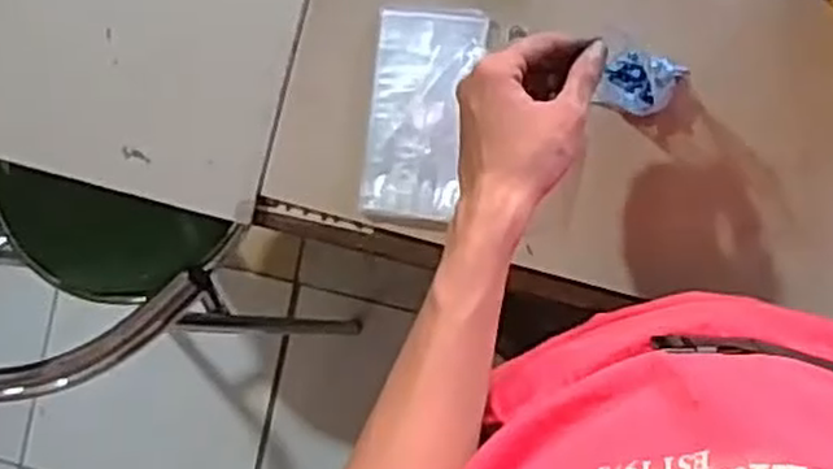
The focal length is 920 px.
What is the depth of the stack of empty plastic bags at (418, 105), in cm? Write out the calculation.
Endpoints: (437, 10), (406, 223)
Real size ≈ 16.1 cm
Size in the image = √((437 - 406)² + (223 - 10)²) = 215 px
Distance from the camera = focal length · real size / size in the image = 920 · 16.1 / 215 = 68.9 cm
